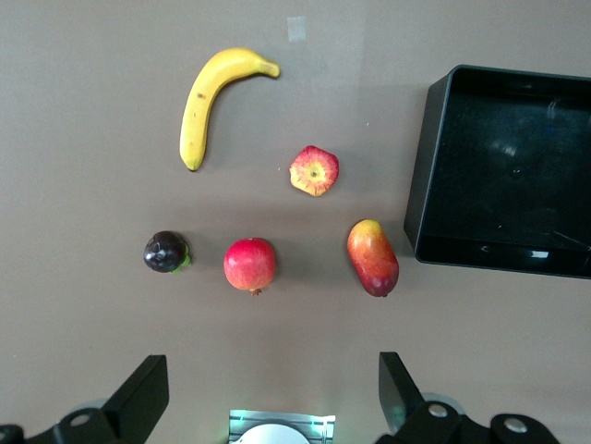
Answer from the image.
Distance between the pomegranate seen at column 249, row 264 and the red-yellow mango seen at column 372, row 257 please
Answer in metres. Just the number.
0.175
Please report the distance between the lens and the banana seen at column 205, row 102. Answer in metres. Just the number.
0.479
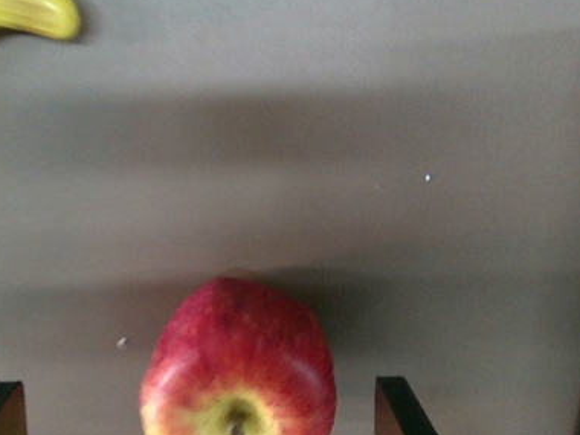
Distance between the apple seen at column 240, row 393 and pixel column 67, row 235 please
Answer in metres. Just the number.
0.096
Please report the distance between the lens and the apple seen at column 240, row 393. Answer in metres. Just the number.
0.195
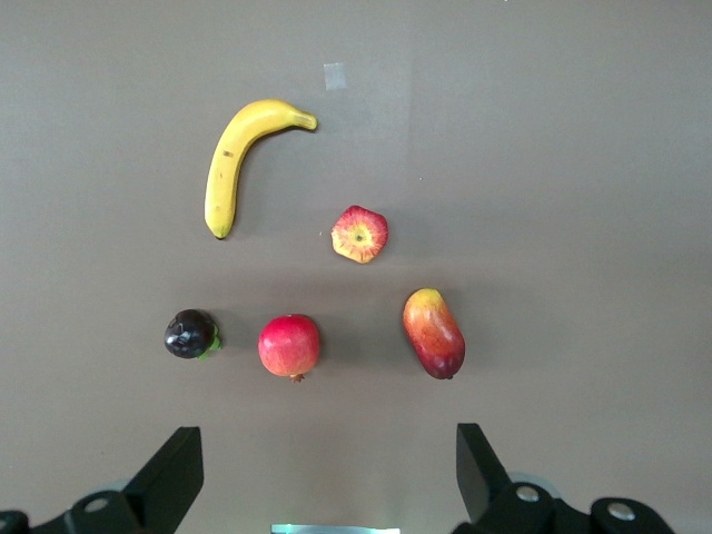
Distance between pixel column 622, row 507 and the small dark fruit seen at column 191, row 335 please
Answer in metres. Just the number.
0.523
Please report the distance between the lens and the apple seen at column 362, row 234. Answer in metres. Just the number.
0.497
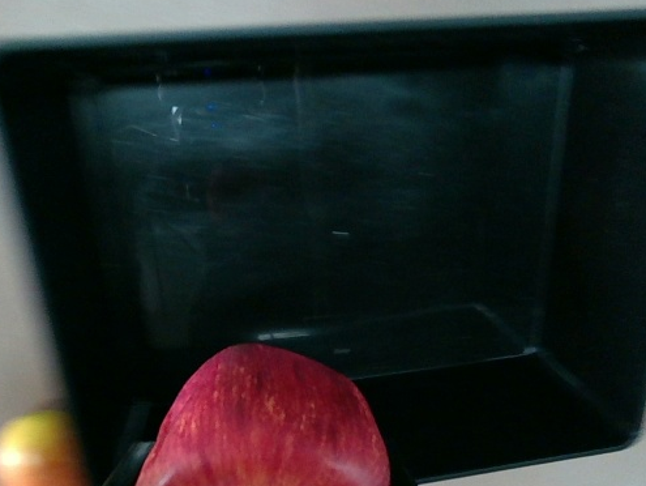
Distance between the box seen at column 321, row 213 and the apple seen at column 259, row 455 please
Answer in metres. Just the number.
0.228
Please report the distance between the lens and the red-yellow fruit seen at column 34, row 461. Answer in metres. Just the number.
0.291
